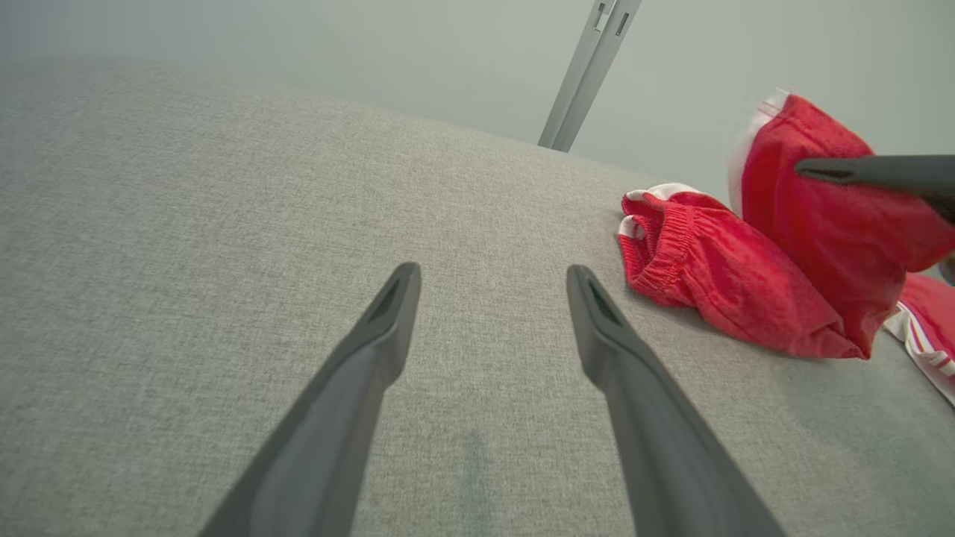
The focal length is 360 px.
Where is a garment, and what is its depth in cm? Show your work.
Pixel: (704, 263)
Edges: (721, 330), (762, 235)
Size in pixels = sqrt((762 - 721)^2 + (330 - 235)^2) = 103 px
Actual size: about 6.7 cm
Depth = focal length * actual size / size in pixels = 360 * 6.7 / 103 = 23.4 cm
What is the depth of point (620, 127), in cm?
72.3
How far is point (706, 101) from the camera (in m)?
0.69
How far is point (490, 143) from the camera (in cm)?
37.9
